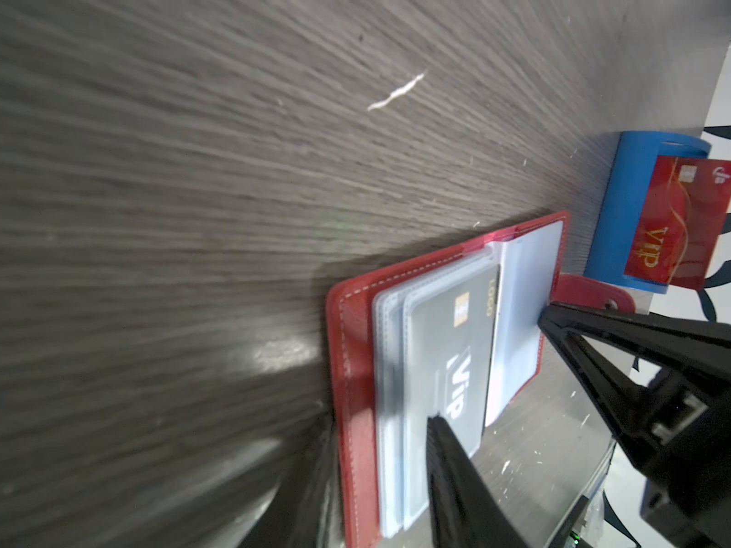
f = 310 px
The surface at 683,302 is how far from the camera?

21.5 in

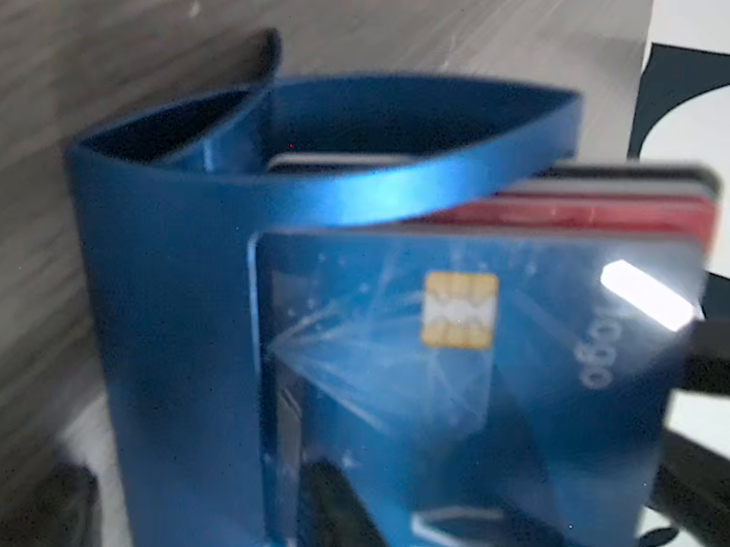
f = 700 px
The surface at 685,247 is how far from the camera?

3.4 in

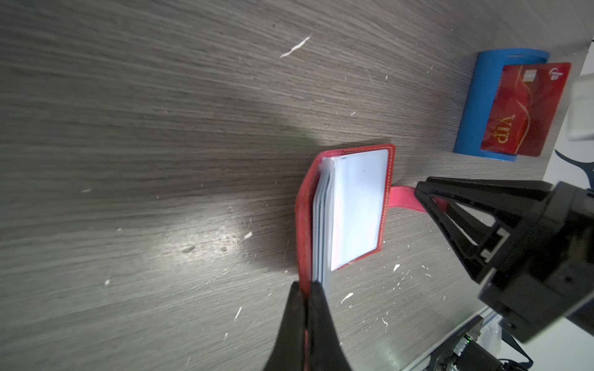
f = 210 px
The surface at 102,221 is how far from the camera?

3.8 in

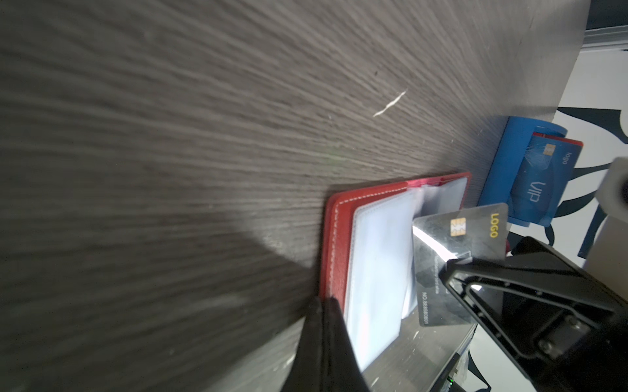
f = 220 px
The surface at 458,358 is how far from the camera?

20.3 in

